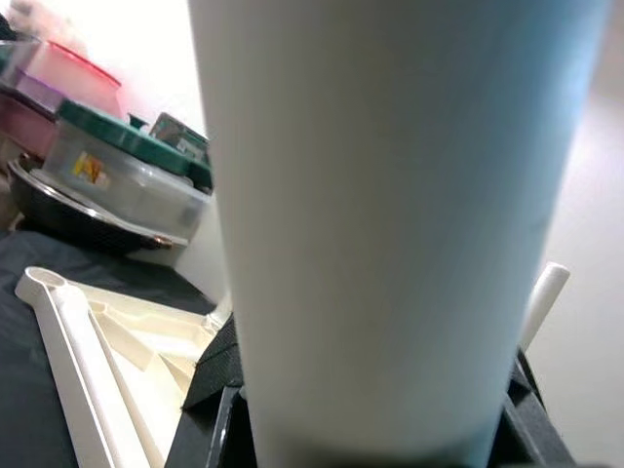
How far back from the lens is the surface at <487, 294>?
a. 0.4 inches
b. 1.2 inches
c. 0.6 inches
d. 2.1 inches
d.
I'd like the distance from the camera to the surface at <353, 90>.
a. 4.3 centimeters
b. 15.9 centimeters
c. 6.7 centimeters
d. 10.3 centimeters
a.
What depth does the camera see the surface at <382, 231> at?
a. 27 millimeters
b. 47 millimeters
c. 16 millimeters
b.
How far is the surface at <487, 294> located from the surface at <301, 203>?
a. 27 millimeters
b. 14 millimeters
a.
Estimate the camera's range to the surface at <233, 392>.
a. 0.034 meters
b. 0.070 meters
b.
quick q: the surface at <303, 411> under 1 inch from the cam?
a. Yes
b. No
b.
